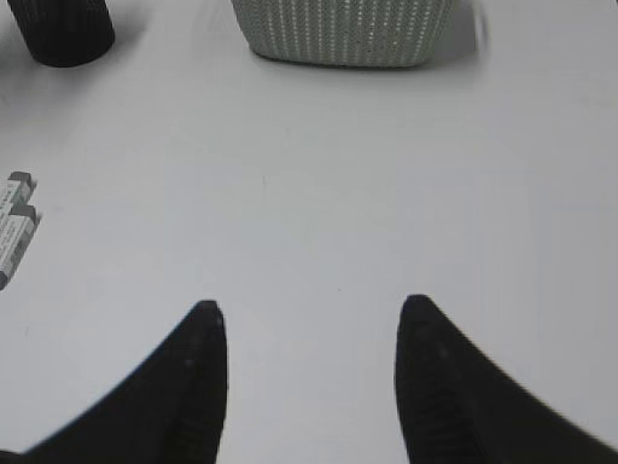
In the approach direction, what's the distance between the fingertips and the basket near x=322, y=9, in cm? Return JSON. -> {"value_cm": 41.1}
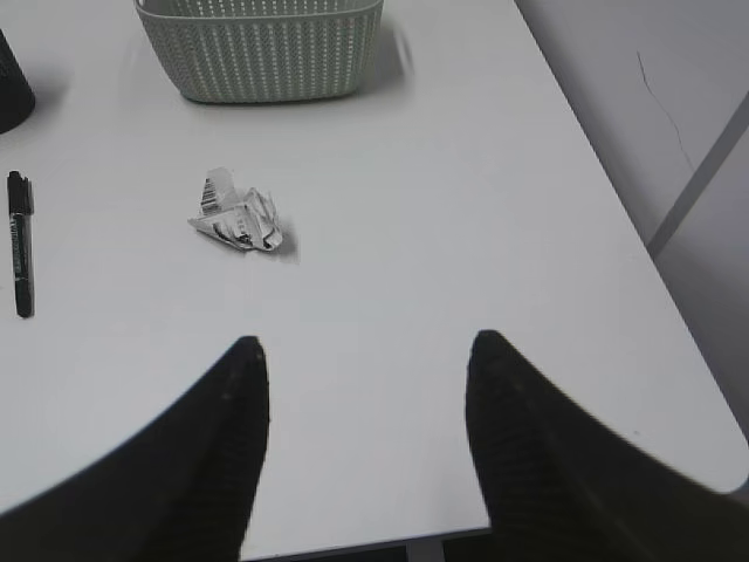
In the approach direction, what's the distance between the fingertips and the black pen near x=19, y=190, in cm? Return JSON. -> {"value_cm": 33.6}
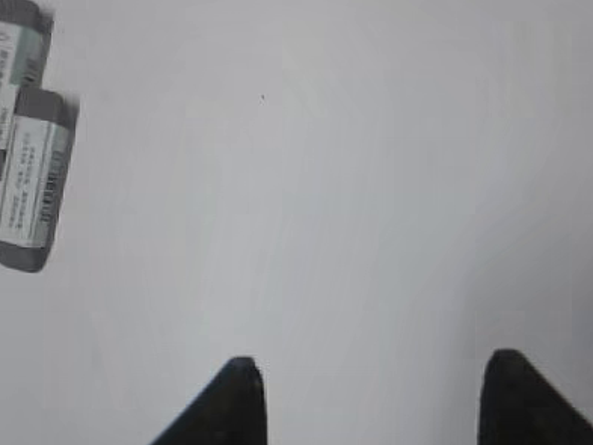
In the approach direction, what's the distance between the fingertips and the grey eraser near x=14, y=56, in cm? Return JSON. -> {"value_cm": 17.8}
